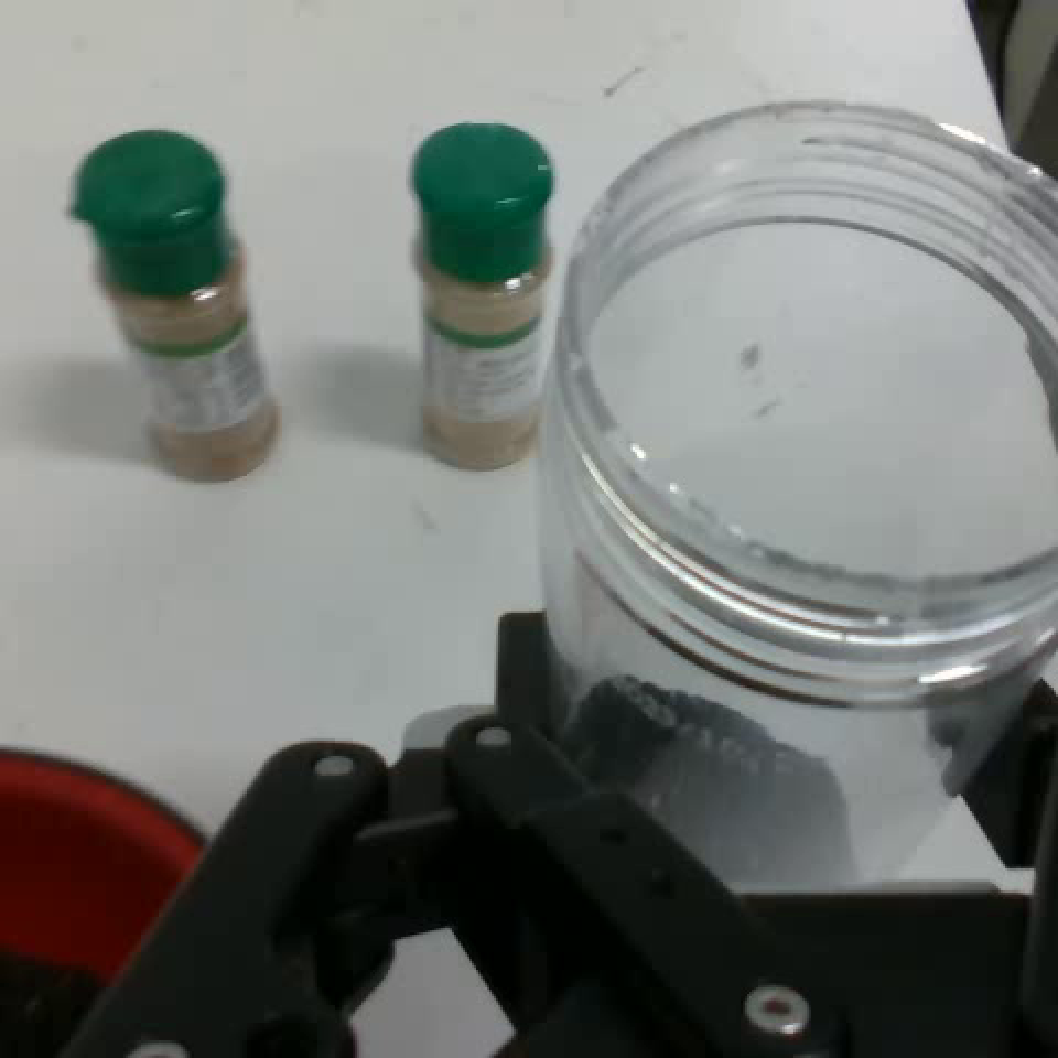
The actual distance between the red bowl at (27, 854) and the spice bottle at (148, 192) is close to 15 cm.
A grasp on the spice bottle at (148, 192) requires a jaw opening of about 3 cm.
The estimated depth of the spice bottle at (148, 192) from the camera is 32 cm.
